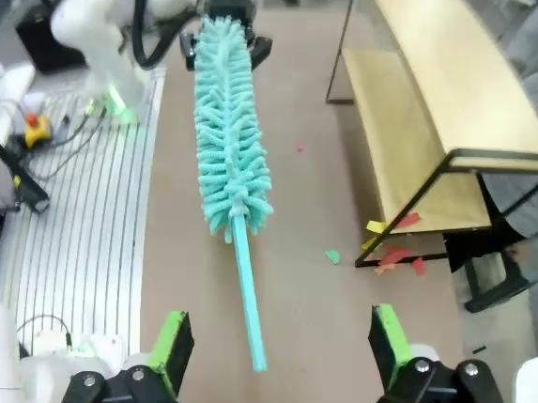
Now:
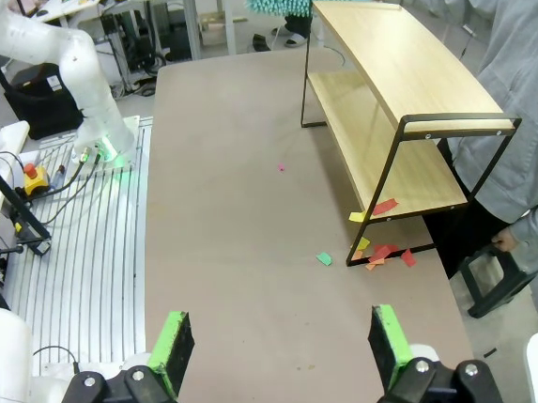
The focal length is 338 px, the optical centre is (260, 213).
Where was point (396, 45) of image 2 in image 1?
[450, 45]
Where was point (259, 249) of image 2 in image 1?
[266, 237]
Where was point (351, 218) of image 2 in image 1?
[369, 227]
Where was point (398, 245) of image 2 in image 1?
[410, 251]
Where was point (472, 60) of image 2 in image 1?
[506, 45]
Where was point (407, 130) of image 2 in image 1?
[453, 163]
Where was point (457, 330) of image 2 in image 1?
[454, 348]
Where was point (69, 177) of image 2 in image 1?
[73, 129]
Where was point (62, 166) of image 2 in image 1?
[67, 117]
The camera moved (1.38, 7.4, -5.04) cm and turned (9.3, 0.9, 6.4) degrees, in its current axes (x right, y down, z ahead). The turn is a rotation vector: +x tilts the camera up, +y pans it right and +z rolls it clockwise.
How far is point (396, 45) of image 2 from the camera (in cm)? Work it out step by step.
In image 1: (450, 45)
Lens distortion: too large to triangulate
Depth by eye ≈ 46.6 cm
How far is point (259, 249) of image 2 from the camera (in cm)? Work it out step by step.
In image 1: (266, 237)
Lens distortion: small
With the camera's turn undone = (266, 237) rotated by (-9.3, -0.9, -6.4) degrees = (267, 293)
Disparity in y = 293 − 249 = 44 px
Pixels from centre = 293 − 213 = 80 px
Depth = (focal length × move down − pixels from centre × move ahead) / disparity = (338 × 7.4 − 80 × (-5.04)) / 44 = (2501.2 − (-403.2)) / 44 = 2904.4 / 44 = 66.0 cm
